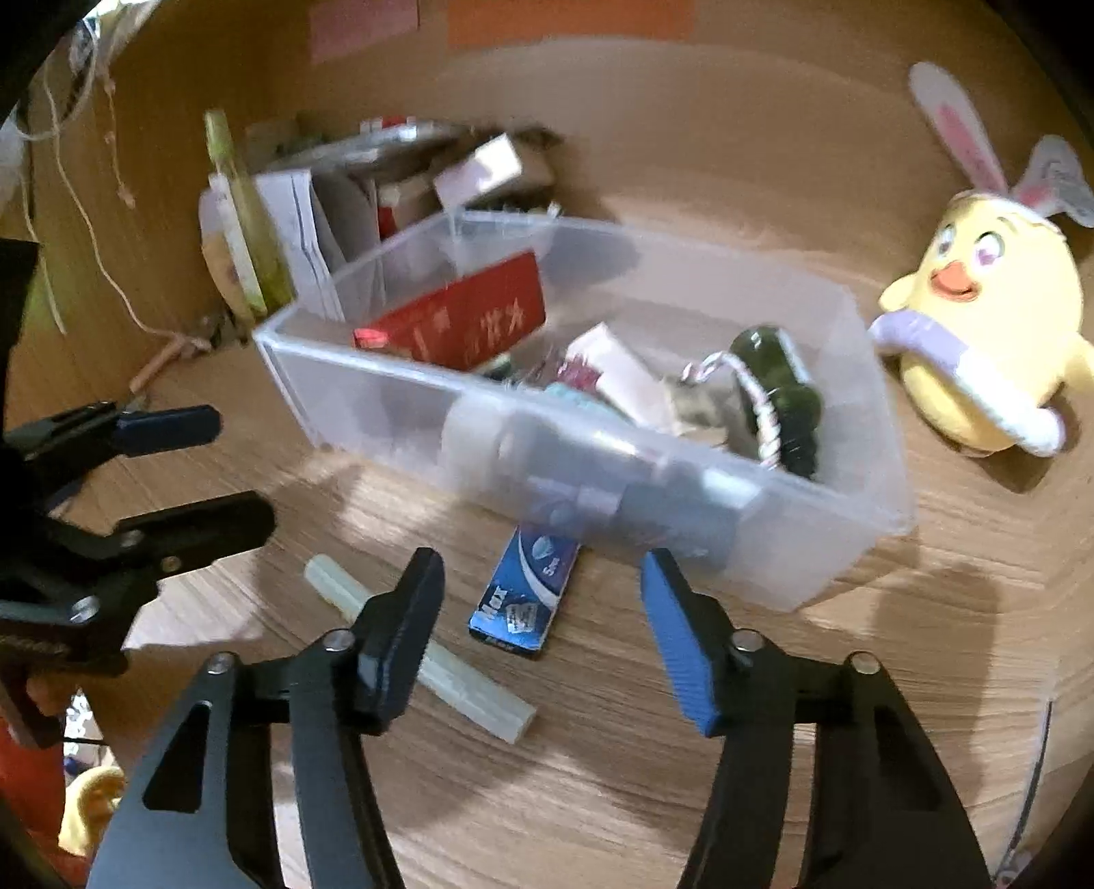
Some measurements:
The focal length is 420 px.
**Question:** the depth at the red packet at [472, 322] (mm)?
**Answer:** 221 millimetres

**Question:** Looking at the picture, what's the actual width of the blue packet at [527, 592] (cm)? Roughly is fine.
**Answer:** 3 centimetres

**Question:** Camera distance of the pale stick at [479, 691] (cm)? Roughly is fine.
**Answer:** 12 centimetres

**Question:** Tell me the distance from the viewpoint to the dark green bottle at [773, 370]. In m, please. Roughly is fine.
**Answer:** 0.18 metres

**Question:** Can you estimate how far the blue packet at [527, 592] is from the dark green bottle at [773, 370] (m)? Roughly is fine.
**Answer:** 0.15 metres

